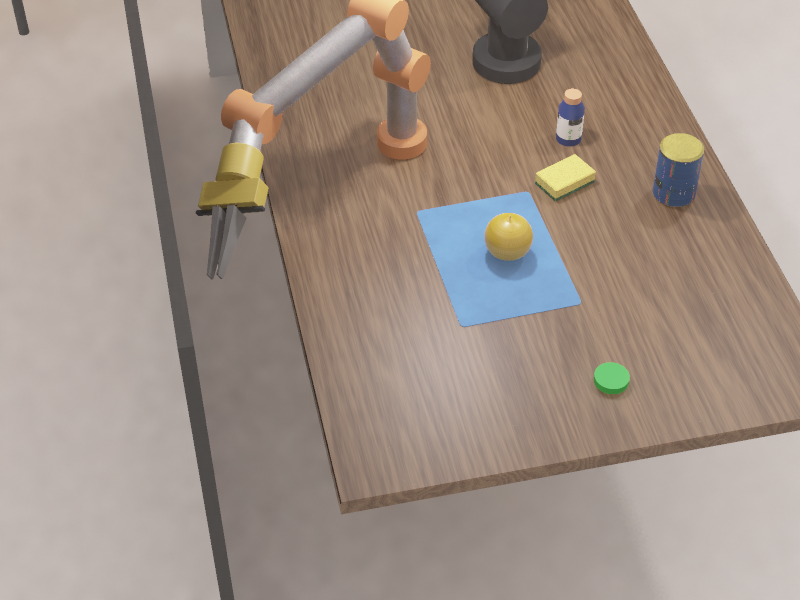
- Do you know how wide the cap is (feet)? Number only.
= 0.2
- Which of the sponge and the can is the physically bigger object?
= can
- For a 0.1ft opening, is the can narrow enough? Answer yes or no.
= No.
